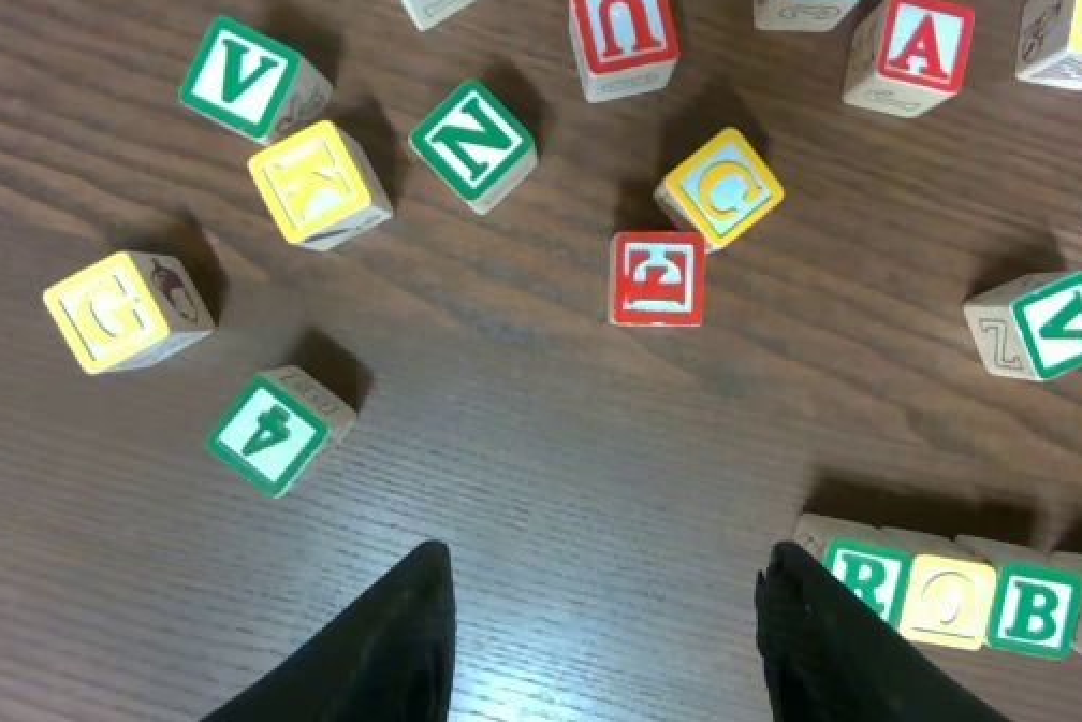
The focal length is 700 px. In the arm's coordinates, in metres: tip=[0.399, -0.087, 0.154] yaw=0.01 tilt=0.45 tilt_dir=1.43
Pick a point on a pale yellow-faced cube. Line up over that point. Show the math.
Pale yellow-faced cube: pixel (127, 306)
Going straight down, the gripper lands at: (565, 423)
Gap right in the picture ≈ -0.139 m
Gap up in the picture ≈ 0.039 m
Picture right, in the arm's axes = (cos(yaw), sin(yaw)) = (cos(0.01), sin(0.01)) = (1.000, 0.010)
Picture up, in the arm's axes = (-sin(yaw), cos(yaw)) = (-0.010, 1.000)
Move = gap right × picture right + gap up × picture up = -0.139 × (1.000, 0.010) + 0.039 × (-0.010, 1.000) = (-0.139, 0.038) m
Target = tip + move = (0.399, -0.087) + (-0.139, 0.038) = (0.260, -0.049) m
Length of the move = √((-0.139)² + 0.038²) = 0.144 m
Lined up before the move (within 0.02 m)? 0.144 ≥ 0.02, so no
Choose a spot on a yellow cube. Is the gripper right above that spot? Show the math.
Yellow cube: pixel (718, 194)
Going straight down, the gripper lands at: (565, 423)
Gap right in the picture ≈ 0.048 m
Gap up in the picture ≈ 0.079 m
Picture right, in the arm's axes = (cos(yaw), sin(yaw)) = (cos(0.01), sin(0.01)) = (1.000, 0.010)
Picture up, in the arm's axes = (-sin(yaw), cos(yaw)) = (-0.010, 1.000)
Move = gap right × picture right + gap up × picture up = 0.048 × (1.000, 0.010) + 0.079 × (-0.010, 1.000) = (0.047, 0.079) m
Target = tip + move = (0.399, -0.087) + (0.047, 0.079) = (0.446, -0.008) m
Length of the move = √(0.047² + 0.079²) = 0.092 m
Lined up (within 0.02 m)? 0.092 ≥ 0.02, so no
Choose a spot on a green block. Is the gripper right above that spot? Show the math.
Green block: pixel (1033, 624)
Going straight down, the gripper lands at: (565, 423)
Gap right in the picture ≈ 0.160 m
Gap up in the picture ≈ -0.065 m
Picture right, in the arm's axes = (cos(yaw), sin(yaw)) = (cos(0.01), sin(0.01)) = (1.000, 0.010)
Picture up, in the arm's axes = (-sin(yaw), cos(yaw)) = (-0.010, 1.000)
Move = gap right × picture right + gap up × picture up = 0.160 × (1.000, 0.010) + (-0.065) × (-0.010, 1.000) = (0.161, -0.063) m
Target = tip + move = (0.399, -0.087) + (0.161, -0.063) = (0.560, -0.150) m
Length of the move = √(0.161² + (-0.063)²) = 0.173 m
Lined up (within 0.02 m)? 0.173 ≥ 0.02, so no
